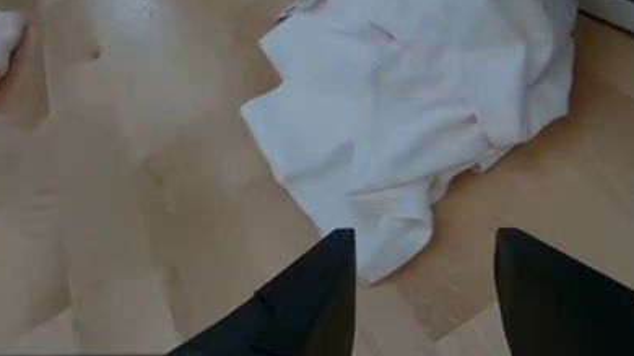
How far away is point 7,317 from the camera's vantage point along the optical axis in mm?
265

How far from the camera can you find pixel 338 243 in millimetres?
98

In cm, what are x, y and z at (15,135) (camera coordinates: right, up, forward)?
(-19.2, 2.7, 36.0)

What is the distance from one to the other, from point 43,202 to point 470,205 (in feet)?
0.767

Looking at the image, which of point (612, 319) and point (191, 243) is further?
point (191, 243)

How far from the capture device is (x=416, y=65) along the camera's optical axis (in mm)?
210

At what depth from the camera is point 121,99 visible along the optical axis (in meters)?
0.344

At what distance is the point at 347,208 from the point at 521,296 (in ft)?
0.444

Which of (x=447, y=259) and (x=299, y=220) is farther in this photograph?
(x=299, y=220)

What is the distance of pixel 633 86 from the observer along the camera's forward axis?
8.51 inches

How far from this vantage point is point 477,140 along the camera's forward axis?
205 mm

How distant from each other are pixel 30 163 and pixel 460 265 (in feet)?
0.876

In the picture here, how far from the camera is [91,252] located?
0.271 meters

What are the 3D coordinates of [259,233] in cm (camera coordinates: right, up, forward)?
(-2.5, -2.4, 24.1)

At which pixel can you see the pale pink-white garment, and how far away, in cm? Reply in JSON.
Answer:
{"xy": [412, 93], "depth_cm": 21.1}

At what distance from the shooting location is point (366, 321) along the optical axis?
199 mm

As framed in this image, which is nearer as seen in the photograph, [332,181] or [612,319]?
[612,319]

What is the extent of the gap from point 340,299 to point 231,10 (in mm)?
318
